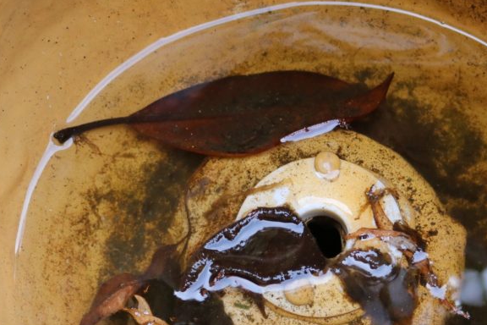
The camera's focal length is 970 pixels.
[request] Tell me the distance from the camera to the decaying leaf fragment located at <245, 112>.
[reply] around 29.0 cm
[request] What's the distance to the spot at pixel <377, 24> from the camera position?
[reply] around 30.1 cm
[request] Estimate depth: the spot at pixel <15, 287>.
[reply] around 27.6 cm
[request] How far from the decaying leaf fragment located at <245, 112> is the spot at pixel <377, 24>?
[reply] around 5.1 cm
